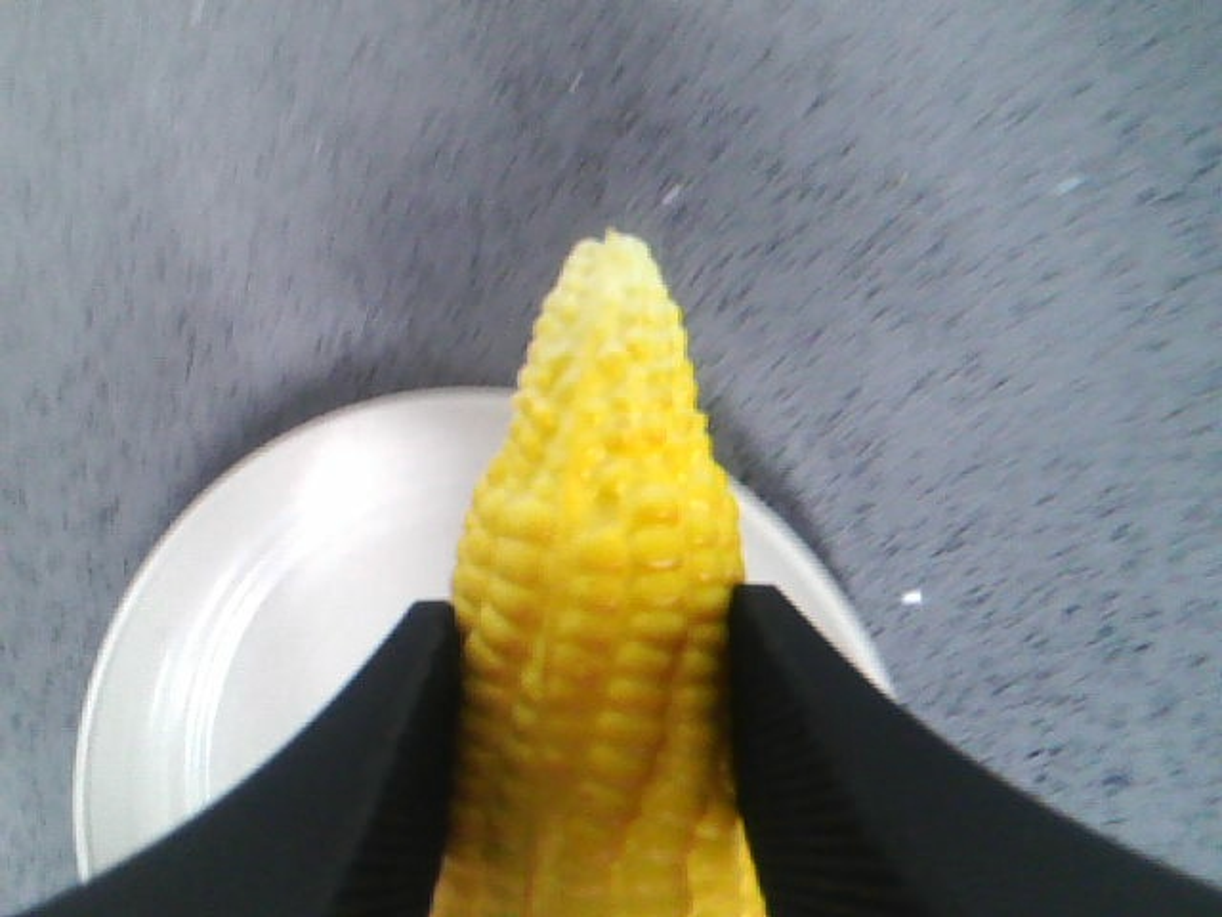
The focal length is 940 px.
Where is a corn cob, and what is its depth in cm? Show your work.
Pixel: (600, 554)
Opposite edges: (455, 575), (741, 575)
Span in the image = 741 - 455 = 286 px
Actual span ~ 3.4 cm
Distance from the camera = focal length * actual span / span in the image = 940 * 3.4 / 286 = 11.2 cm
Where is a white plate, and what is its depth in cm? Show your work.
Pixel: (273, 587)
Opposite edges: (75, 770), (494, 390)
Span in the image = sqrt((494 - 75)**2 + (770 - 390)**2) = 566 px
Actual span ~ 14.4 cm
Distance from the camera = focal length * actual span / span in the image = 940 * 14.4 / 566 = 23.9 cm
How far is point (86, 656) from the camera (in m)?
0.259
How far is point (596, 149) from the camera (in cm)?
25.3
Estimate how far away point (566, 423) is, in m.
0.109
